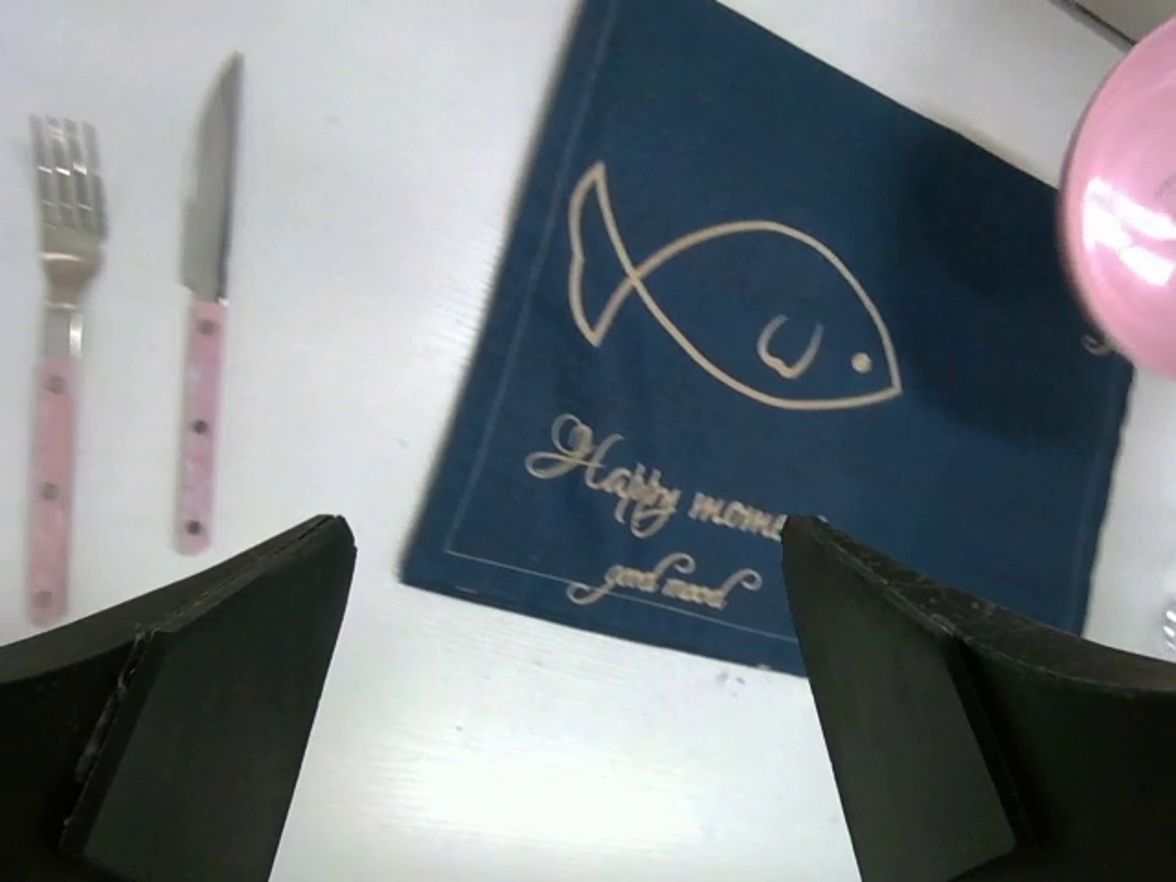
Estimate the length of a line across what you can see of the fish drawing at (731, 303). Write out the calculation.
Physical size: about 9.8 cm
Opposite edges: (708, 374), (760, 221)
Size in the image = sqrt((760 - 708)^2 + (374 - 221)^2) = 162 px
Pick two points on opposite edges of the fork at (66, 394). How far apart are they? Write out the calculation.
Physical size: about 21.5 cm
Opposite edges: (65, 611), (69, 120)
Size in the image = sqrt((69 - 65)^2 + (611 - 120)^2) = 491 px
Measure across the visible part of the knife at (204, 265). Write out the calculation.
Physical size: about 21.9 cm
Opposite edges: (187, 552), (216, 82)
Size in the image = sqrt((216 - 187)^2 + (552 - 82)^2) = 471 px
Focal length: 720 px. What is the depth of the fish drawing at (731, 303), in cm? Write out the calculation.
Depth = focal length * physical size / size in the image = 720 * 9.8 / 162 = 43.6 cm
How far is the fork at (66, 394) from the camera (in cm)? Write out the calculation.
Depth = focal length * physical size / size in the image = 720 * 21.5 / 491 = 31.5 cm
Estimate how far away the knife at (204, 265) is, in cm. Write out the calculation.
Depth = focal length * physical size / size in the image = 720 * 21.9 / 471 = 33.5 cm
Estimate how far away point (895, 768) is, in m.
0.097
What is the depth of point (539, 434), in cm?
37.7
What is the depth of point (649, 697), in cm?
39.6
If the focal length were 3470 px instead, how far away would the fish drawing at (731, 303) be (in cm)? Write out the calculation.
Depth = focal length * physical size / size in the image = 3470 * 9.8 / 162 = 209.9 cm
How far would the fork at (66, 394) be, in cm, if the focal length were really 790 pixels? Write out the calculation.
Depth = focal length * physical size / size in the image = 790 * 21.5 / 491 = 34.6 cm
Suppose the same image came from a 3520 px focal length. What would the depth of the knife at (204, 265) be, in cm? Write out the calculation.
Depth = focal length * physical size / size in the image = 3520 * 21.9 / 471 = 163.7 cm
